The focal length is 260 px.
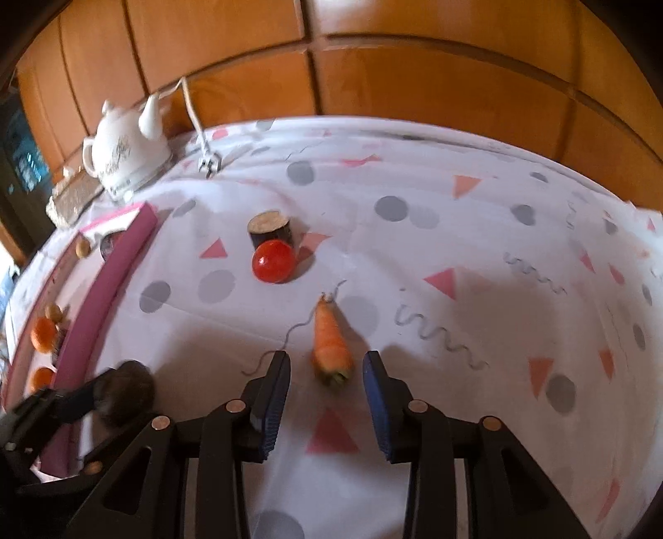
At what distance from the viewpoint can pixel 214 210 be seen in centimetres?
23.1

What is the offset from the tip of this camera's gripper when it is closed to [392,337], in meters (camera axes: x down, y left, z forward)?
(-0.009, -0.037, 0.011)

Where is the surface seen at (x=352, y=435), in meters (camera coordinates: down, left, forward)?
(0.072, -0.013, 0.111)

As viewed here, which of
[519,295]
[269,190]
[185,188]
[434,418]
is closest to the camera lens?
[434,418]

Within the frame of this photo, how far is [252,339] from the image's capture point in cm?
14.9

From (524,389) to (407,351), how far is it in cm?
8.1

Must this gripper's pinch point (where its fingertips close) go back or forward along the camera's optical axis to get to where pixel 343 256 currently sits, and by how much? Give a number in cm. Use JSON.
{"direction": "forward", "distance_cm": 5.3}

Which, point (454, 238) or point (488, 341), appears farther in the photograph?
point (454, 238)

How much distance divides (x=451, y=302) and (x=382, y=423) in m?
0.11

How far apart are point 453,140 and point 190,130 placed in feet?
1.55

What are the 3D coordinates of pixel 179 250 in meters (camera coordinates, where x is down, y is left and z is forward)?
(-0.035, 0.132, 0.201)

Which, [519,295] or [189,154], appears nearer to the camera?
[519,295]

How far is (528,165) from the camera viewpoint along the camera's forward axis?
0.24m

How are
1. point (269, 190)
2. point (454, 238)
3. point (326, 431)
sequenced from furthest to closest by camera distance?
point (269, 190) > point (454, 238) > point (326, 431)

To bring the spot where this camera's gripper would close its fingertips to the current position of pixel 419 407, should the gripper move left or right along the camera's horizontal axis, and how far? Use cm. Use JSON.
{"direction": "right", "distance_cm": 3.1}

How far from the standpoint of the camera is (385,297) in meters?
0.16

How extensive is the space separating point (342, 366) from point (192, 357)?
0.10 metres

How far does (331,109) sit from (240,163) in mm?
160

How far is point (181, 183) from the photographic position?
0.26m

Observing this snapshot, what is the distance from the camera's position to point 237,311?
0.16m

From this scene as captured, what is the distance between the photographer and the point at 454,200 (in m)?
0.21

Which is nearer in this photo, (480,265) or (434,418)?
(434,418)

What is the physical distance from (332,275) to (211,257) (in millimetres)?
102

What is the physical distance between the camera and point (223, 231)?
0.21 meters

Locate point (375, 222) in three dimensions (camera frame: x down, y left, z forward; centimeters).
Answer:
(-5.6, -4.1, 20.4)

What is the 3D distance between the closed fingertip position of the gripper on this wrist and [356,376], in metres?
0.02

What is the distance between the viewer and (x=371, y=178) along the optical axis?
8.78 inches
